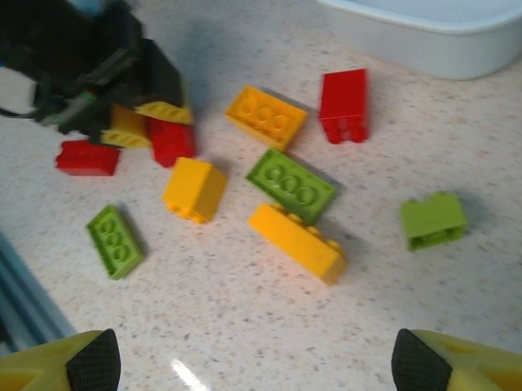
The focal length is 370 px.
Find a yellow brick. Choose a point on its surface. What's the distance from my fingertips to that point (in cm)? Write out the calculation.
Where the fingertips would meet: pixel (255, 349), depth ≈ 9.3 cm
Yellow brick: pixel (300, 241), depth ≈ 23.0 cm
Forward = object depth − fingertip depth = 23.0 − 9.3 = 13.7 cm
Right of the fingertips ≈ 3.0 cm
Down from the fingertips ≈ -1.6 cm
Straight-line distance = √(forward² + right² + down²) = √(13.7² + 3.0² + (-1.6)²) = 14.1 cm
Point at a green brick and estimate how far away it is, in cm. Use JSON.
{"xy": [285, 181], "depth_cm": 27.4}
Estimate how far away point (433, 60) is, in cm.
24.1
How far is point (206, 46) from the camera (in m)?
0.373
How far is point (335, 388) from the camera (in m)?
0.223
